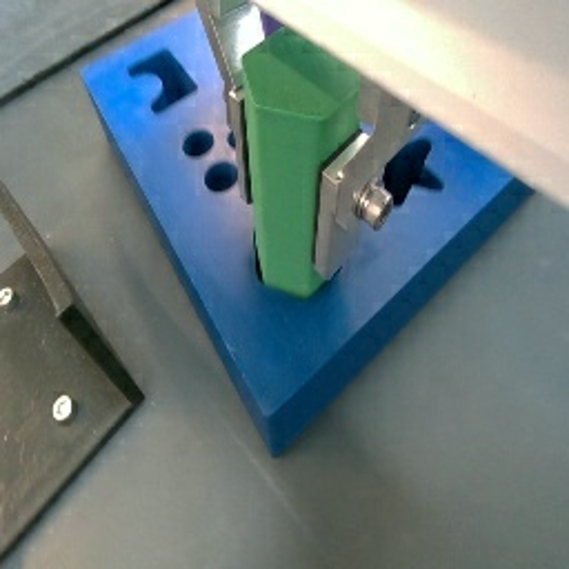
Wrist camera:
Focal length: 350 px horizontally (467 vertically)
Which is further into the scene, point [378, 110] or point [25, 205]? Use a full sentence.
When point [378, 110] and point [25, 205] are compared by camera distance, the farther is point [25, 205].
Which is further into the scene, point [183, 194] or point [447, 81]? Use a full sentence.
When point [183, 194] and point [447, 81] are compared by camera distance, the farther is point [183, 194].
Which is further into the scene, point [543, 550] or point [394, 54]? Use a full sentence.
When point [543, 550] and point [394, 54] are compared by camera distance, the farther is point [543, 550].
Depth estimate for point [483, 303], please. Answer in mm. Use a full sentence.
Measured from the camera, point [483, 303] is 204 millimetres away.
